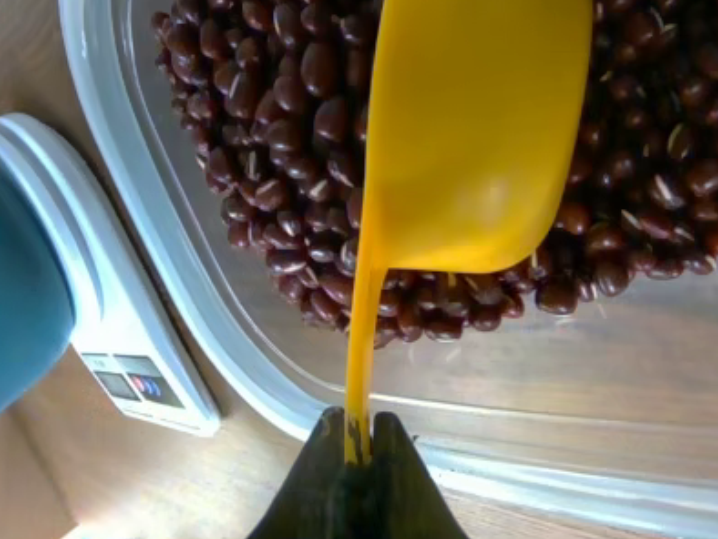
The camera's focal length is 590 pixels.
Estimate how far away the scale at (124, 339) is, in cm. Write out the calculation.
True span ≈ 21.8 cm
Edge pixels: (6, 115), (174, 428)
Span in pixels = √((174 - 6)² + (428 - 115)²) = 355 px
Depth = focal length × true span / span in pixels = 590 × 21.8 / 355 = 36.2 cm
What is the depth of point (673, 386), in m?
0.150
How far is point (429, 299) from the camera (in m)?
0.120
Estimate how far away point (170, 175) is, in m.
0.136
